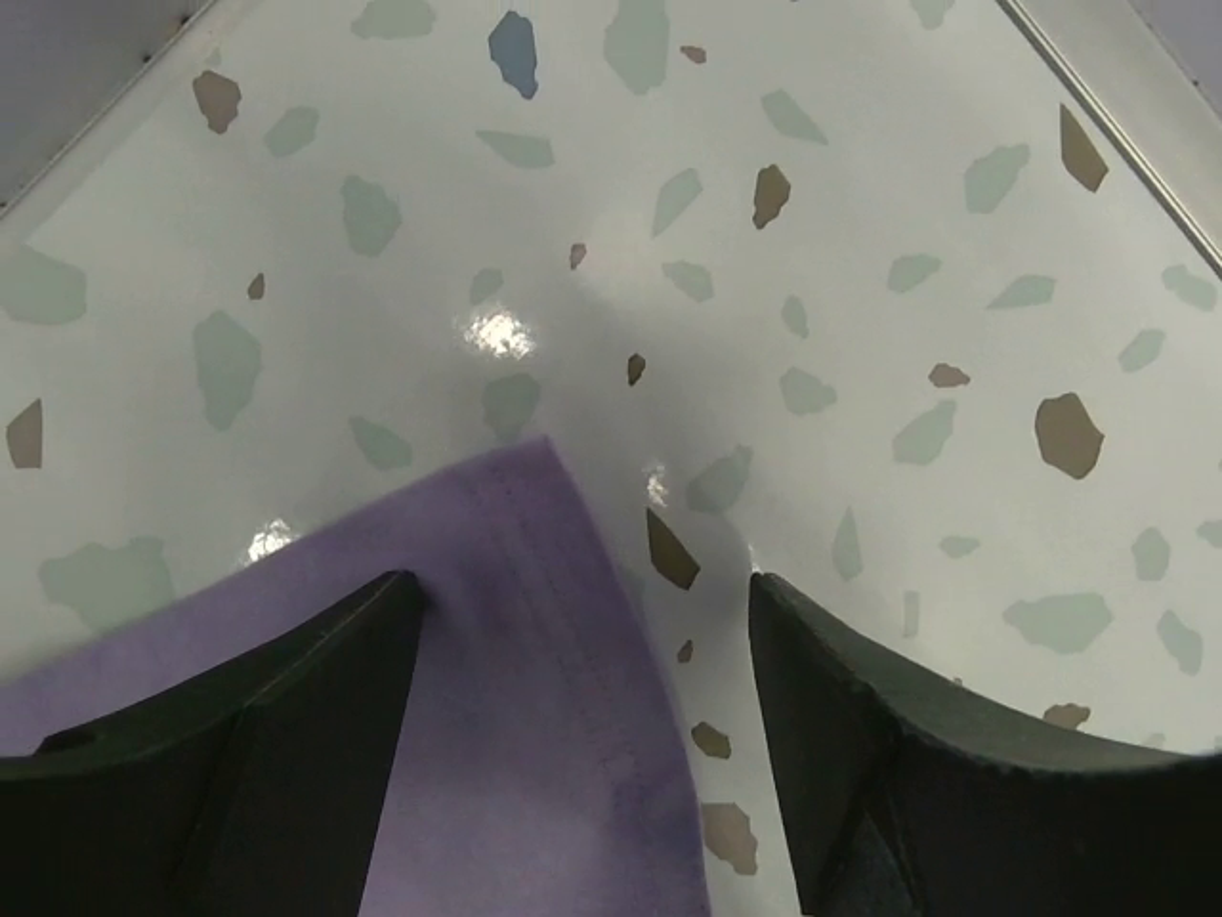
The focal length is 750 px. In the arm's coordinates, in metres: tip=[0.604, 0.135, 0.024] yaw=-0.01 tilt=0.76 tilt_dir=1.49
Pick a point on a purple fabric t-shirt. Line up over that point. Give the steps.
Purple fabric t-shirt: at (541, 797)
Where the gripper would land: (581, 580)
Offset right in the image ≈ -0.009 m
Offset up in the image ≈ -0.047 m
Image right, in the arm's axes = (cos(yaw), sin(yaw)) = (cos(-0.01), sin(-0.01)) = (1.000, -0.010)
Image up, in the arm's axes = (-sin(yaw), cos(yaw)) = (0.010, 1.000)
Move = offset right · image right + offset up · image up = -0.009 · (1.000, -0.010) + (-0.047) · (0.010, 1.000) = (-0.009, -0.047) m
New position = tip + move = (0.604, 0.135) + (-0.009, -0.047) = (0.595, 0.088) m
Length of the move = √((-0.009)² + (-0.047)²) = 0.048 m
Already lined up (within 0.02 m)? 0.048 ≥ 0.02, so no
